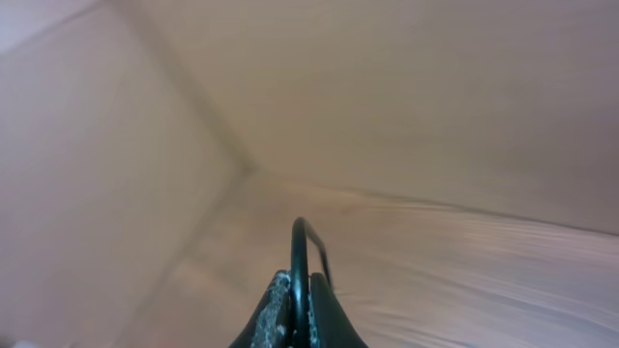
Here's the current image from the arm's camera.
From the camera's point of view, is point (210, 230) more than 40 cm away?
Yes.
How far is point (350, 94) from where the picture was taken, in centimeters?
Approximately 58.5 cm.
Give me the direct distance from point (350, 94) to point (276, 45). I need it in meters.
roughly 0.168 m
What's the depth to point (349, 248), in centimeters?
The depth is 73.8 cm.
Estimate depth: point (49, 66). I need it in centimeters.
Around 73.4 cm.
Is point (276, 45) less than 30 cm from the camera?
No.
